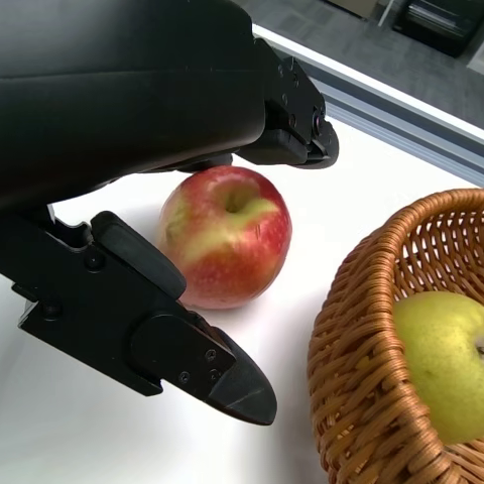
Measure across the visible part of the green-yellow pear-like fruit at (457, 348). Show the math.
Actual span ≈ 5.8 cm
Edge pixels: (441, 292), (483, 435)
Span in pixels = √((483 - 441)² + (435 - 292)²) = 149 px
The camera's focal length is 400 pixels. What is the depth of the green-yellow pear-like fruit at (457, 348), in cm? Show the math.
Depth = focal length · actual span / span in pixels = 400 · 5.8 / 149 = 15.6 cm
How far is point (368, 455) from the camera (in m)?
0.113
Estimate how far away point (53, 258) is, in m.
0.082
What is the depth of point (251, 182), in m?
0.176
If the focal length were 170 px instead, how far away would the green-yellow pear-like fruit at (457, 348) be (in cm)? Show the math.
Depth = focal length · actual span / span in pixels = 170 · 5.8 / 149 = 6.6 cm
